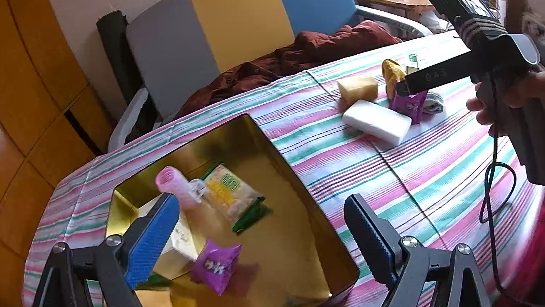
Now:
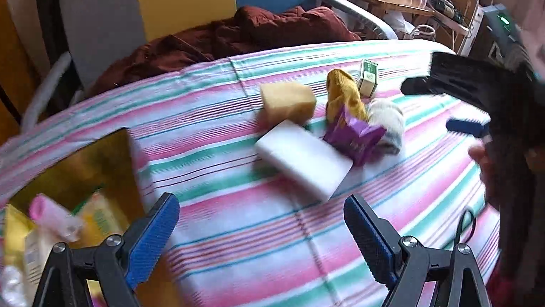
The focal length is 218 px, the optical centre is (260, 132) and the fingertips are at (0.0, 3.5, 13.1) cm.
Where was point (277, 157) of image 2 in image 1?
[360, 121]
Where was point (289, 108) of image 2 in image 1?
[360, 89]
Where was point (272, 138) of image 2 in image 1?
[354, 110]
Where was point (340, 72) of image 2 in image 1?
[389, 60]
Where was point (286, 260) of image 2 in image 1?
[378, 185]
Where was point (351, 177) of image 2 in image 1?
[413, 130]
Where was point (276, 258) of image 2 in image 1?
[371, 184]
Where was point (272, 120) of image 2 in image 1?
[350, 102]
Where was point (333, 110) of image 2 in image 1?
[390, 87]
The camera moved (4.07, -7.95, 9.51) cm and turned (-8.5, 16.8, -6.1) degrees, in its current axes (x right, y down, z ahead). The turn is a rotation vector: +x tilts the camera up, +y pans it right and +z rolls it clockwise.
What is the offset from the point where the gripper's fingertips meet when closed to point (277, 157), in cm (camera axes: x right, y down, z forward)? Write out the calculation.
In image 1: (360, 121)
Lens distortion: small
Corrected for the turn = (360, 121) rotated by (8.5, -16.8, 6.1) degrees = (293, 97)
Shift in y = 97 - 157 = -60 px
Pixels from centre = 97 - 132 = -35 px
Depth = (focal length * move down - pixels from centre * move ahead) / shift = (218 * (-7.95) - (-35) * 9.51) / (-60) = (-1733.1 - (-332.85)) / (-60) = -1400.25 / (-60) = 23.3 cm
Right of the camera = (x - centre x) * depth / focal length = (277 - 260) * 23.3 / 218 = 1.8 cm
Down from the camera = (y - centre y) * depth / focal length = (157 - 132) * 23.3 / 218 = 2.7 cm
Offset = (right, down, depth) - fingertips = (1.8, 2.7, 23.3) - (0.0, 3.5, 13.1) = (1.8, -0.8, 10.2) cm
Between the fingers? no
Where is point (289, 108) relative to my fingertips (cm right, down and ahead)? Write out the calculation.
In image 1: (360, 89)
Lens distortion: too large to triangulate
Depth by eye ≈ 25.8 cm
Right of the camera ≈ 3.5 cm
Down from the camera ≈ -3.0 cm
Offset = (right, down, depth) - fingertips = (3.5, -3.0, 25.8) - (0.0, 3.5, 13.1) = (3.5, -6.5, 12.7) cm
Between the fingers? no
